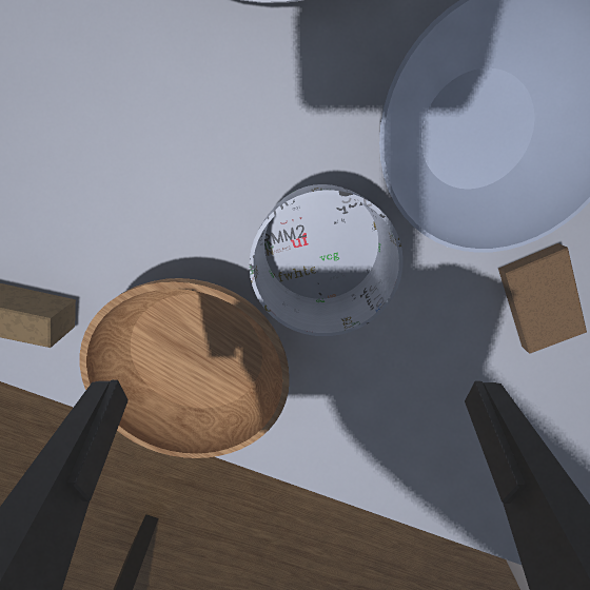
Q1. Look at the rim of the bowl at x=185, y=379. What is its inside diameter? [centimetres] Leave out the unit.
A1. 10

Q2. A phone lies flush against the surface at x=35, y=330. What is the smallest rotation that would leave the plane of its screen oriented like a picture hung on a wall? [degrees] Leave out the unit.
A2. 90

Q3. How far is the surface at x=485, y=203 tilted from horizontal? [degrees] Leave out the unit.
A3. 44

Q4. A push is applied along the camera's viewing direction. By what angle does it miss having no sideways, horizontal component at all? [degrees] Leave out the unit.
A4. 23

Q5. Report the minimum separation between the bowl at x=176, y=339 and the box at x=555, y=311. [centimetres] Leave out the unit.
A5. 11

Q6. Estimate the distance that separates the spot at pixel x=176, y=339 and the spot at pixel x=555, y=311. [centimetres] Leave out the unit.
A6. 20

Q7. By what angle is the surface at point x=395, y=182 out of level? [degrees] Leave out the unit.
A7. 56

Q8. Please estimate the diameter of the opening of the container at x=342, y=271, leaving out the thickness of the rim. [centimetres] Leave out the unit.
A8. 6

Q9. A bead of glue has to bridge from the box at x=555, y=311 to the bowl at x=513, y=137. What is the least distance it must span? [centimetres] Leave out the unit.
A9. 3

